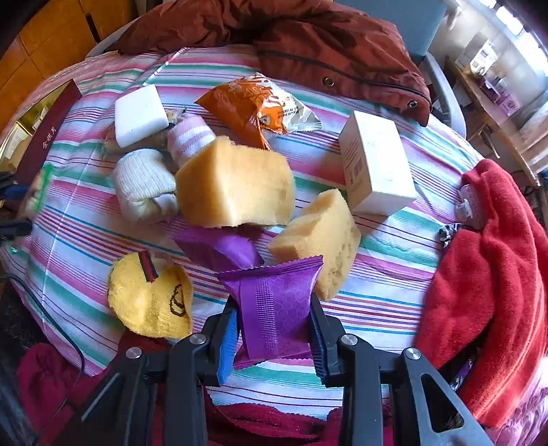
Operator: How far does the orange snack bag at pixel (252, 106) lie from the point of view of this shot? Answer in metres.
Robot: 0.172 meters.
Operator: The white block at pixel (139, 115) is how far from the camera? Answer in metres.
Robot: 0.174 meters.
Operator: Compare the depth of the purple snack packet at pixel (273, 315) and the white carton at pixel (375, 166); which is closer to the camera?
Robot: The purple snack packet.
